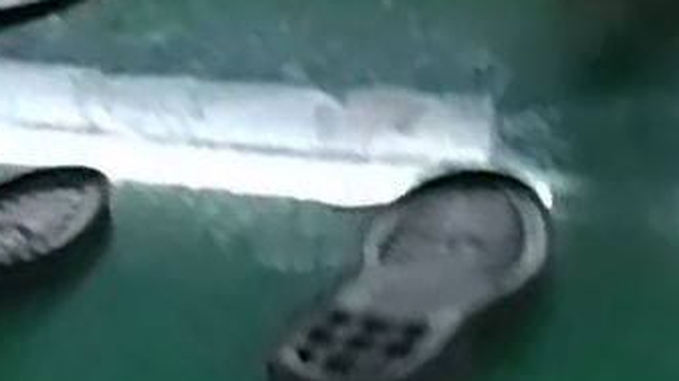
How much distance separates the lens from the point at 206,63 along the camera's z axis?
0.955 m

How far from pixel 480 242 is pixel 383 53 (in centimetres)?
29.3

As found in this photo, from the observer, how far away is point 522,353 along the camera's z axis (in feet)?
1.942

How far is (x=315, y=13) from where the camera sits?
103.8cm

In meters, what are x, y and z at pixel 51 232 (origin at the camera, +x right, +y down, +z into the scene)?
(-0.135, 0.020, 0.725)

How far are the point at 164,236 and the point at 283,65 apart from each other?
25.5 centimetres

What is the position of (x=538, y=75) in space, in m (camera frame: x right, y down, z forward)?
(0.110, -0.064, 0.885)

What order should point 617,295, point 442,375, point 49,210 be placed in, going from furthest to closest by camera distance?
1. point 49,210
2. point 617,295
3. point 442,375

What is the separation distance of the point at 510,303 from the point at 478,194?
4.83 inches

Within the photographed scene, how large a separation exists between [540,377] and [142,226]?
21.7 centimetres

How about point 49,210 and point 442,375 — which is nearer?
point 442,375

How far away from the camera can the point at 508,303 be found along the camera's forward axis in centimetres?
60.3

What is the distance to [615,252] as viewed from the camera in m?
0.645

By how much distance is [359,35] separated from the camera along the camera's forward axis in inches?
39.16

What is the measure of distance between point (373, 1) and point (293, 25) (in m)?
0.058

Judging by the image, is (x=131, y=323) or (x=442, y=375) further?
(x=131, y=323)

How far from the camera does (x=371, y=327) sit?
1.895 feet

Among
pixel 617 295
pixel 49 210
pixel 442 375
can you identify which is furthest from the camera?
pixel 49 210

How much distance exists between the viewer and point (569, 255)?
648 mm

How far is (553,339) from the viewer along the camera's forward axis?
600 mm

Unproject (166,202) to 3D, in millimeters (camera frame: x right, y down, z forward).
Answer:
(-82, 6, 739)

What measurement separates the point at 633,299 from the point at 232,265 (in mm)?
170
